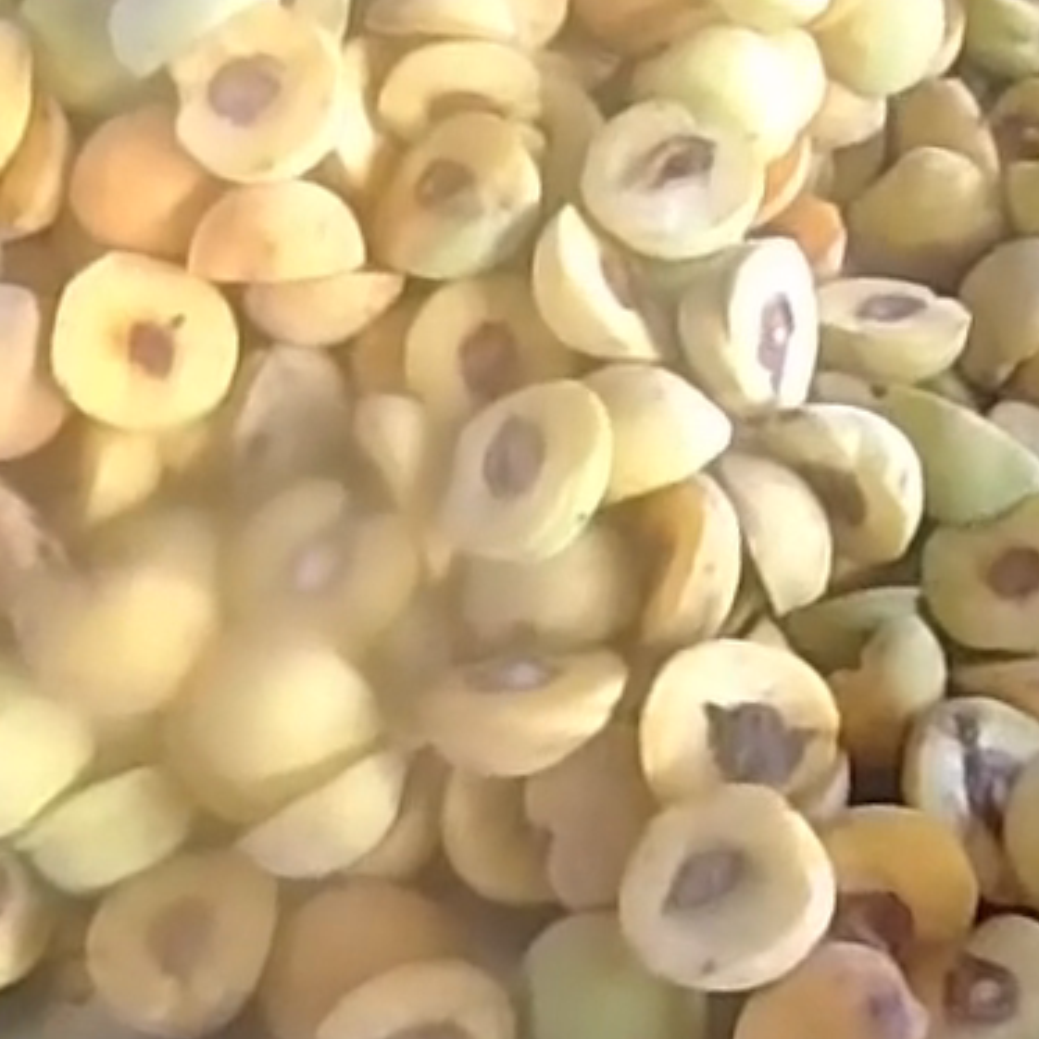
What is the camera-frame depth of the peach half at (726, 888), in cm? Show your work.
Edges: (618, 890), (836, 888)
Actual size across the view ≈ 6.5 cm
Size in pixels = √((836 − 618)² + (890 − 888)²) = 218 px
Focal length ≈ 1790 px
Depth = focal length × actual size / size in pixels = 1790 × 6.5 / 218 = 53.4 cm
